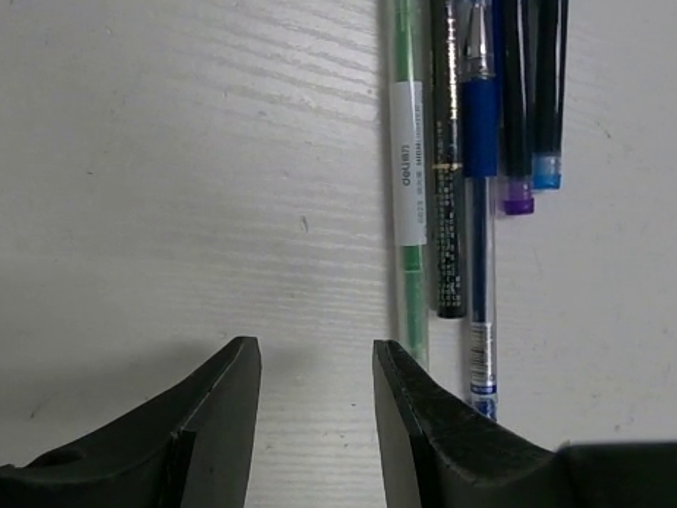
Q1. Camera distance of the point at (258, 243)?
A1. Approximately 16.8 centimetres

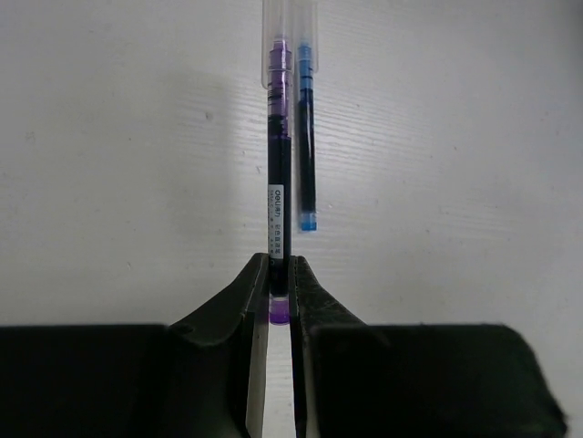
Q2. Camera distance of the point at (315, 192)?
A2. Approximately 22.2 centimetres

